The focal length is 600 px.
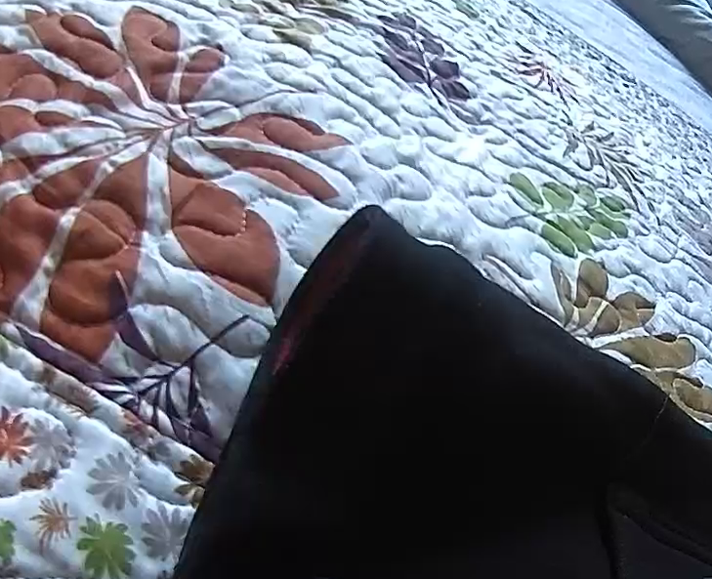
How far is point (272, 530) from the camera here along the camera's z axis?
0.125m

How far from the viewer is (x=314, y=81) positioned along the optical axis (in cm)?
25.2

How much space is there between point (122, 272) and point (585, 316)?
7.14 inches

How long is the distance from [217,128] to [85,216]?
0.064 metres

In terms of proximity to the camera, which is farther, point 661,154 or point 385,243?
point 661,154

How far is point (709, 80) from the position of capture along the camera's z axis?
880mm

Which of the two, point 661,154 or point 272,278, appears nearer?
point 272,278

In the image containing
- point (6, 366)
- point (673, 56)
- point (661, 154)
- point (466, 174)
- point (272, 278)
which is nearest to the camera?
point (6, 366)

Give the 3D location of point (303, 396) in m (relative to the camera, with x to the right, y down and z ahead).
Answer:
(-0.012, 0.024, 0.135)

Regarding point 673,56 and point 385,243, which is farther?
point 673,56

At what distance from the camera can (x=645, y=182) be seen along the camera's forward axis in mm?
368

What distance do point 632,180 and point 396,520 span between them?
30.7cm

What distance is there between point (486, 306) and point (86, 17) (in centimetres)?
21.0

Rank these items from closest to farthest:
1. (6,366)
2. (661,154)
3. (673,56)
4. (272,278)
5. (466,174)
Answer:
(6,366) → (272,278) → (466,174) → (661,154) → (673,56)

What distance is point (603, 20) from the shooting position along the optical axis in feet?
2.525

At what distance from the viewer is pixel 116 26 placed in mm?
224

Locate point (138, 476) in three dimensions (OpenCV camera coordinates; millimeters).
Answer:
(-51, 39, 127)

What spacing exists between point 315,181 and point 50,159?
0.306 ft

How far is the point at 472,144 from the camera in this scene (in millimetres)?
288

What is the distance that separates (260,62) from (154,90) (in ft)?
0.176

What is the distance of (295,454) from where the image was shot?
5.21 inches

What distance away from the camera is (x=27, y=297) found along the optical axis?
14.2 centimetres

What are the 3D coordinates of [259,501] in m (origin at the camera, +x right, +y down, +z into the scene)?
(-0.023, 0.045, 0.126)
